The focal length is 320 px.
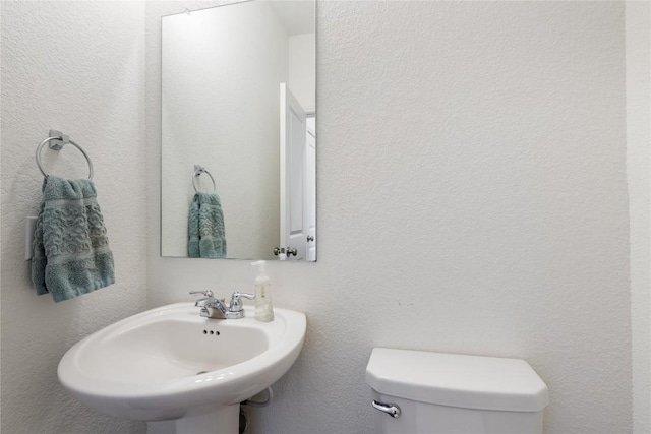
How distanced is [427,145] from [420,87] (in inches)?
7.2

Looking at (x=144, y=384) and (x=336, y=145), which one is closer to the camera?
(x=144, y=384)

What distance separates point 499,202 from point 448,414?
1.95 feet

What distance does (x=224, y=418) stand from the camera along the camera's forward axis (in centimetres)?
91

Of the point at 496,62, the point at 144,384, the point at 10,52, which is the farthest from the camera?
the point at 496,62

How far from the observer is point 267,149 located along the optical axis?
3.73 feet

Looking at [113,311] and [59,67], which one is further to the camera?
[113,311]

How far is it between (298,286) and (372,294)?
0.25m

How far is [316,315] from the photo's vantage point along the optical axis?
1076 millimetres

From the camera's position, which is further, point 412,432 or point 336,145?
point 336,145

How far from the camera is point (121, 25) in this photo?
3.67ft

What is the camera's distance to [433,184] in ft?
3.28

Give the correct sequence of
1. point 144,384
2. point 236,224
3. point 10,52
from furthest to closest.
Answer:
point 236,224 → point 10,52 → point 144,384

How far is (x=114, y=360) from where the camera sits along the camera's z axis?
3.00 ft

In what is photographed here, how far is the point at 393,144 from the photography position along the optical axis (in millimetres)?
1023

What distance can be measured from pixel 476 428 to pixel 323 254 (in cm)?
61

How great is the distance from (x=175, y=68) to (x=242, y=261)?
76 centimetres

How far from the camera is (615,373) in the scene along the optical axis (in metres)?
0.91

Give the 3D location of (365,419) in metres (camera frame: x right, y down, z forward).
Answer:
(0.13, 0.65, 1.05)

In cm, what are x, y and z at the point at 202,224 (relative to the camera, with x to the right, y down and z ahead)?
(-44, 3, 117)

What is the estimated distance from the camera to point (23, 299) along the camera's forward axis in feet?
2.71

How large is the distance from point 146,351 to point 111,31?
105 centimetres

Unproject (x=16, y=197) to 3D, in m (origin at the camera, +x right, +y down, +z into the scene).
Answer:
(-0.77, -0.05, 0.81)
